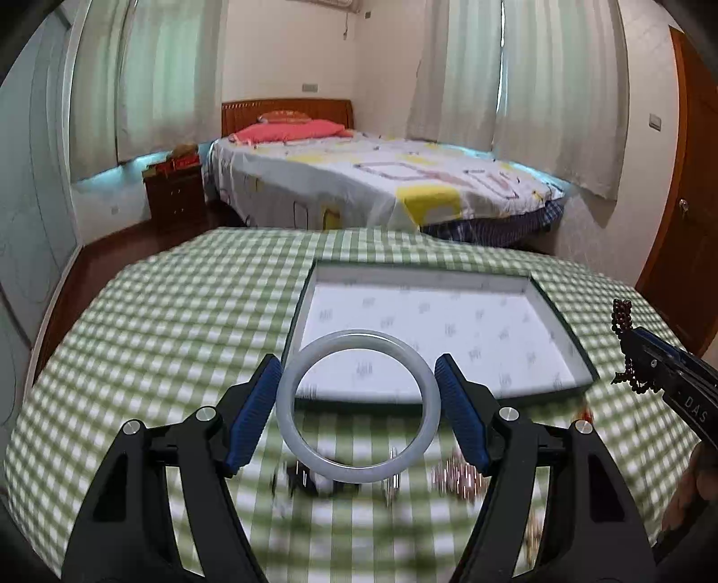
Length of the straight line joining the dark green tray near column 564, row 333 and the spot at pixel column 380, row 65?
2.772 metres
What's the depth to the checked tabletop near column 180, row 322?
0.297 metres
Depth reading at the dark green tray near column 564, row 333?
0.276 metres
